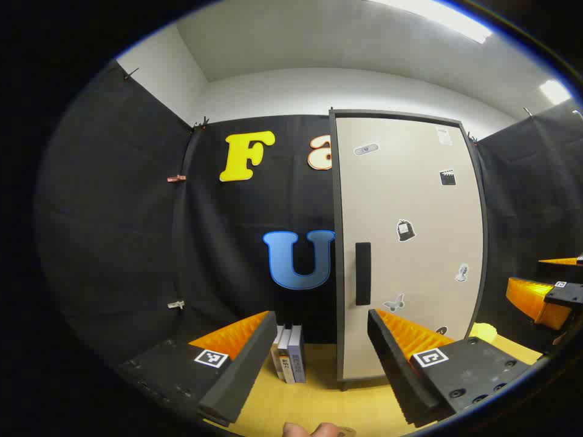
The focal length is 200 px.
(1) Checking: how far is pixel (288,138) from my camera right now?
[A] 3.445m
[B] 1.803m
[C] 0.494m
[D] 0.943m
Solution: [D]
(2) distance camera pixel (232,209)
[A] 0.905m
[B] 0.553m
[C] 2.427m
[D] 1.482m
Solution: [A]
(3) Of pixel (344,210) and pixel (186,256), which sits deeper in the scene?
[A] pixel (186,256)
[B] pixel (344,210)
Solution: [A]
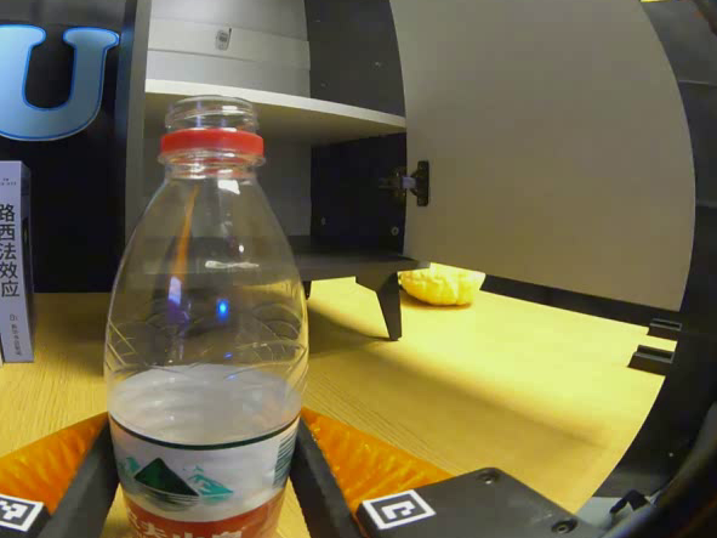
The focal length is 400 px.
(4) Checking: how far is pixel (256,101) from my camera right now?
[A] 0.344m
[B] 0.747m
Solution: [A]
(5) distance camera pixel (28,142)
[A] 0.489m
[B] 0.342m
[C] 0.239m
Solution: [A]
(6) Of pixel (197,258) and pixel (64,290), which sits deeper in the scene?
[A] pixel (64,290)
[B] pixel (197,258)
Solution: [A]
